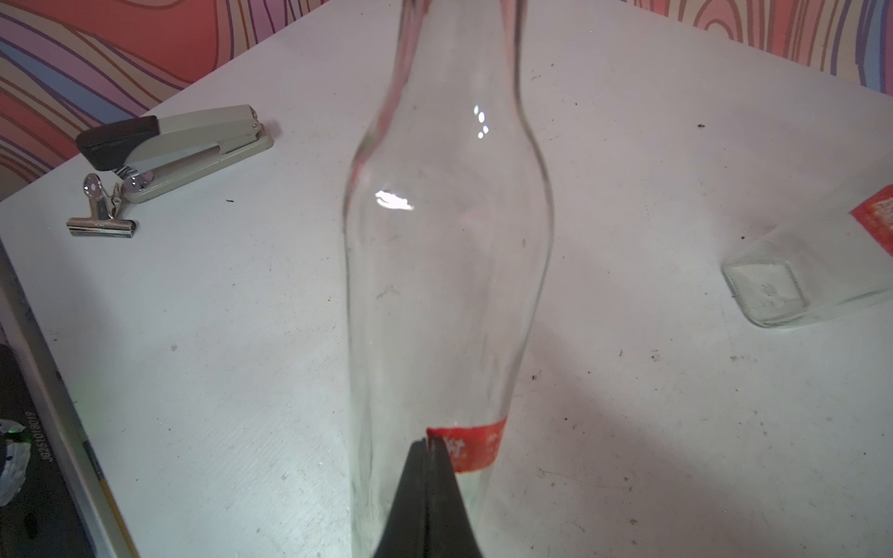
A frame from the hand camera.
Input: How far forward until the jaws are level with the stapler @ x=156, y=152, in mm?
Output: Approx. 247 millimetres
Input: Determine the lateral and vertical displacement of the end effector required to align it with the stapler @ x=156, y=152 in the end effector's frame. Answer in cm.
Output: 26.0 centimetres left, 5.6 centimetres up
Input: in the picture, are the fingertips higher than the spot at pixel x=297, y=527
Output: Yes
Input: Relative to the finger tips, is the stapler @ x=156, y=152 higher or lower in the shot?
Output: Higher
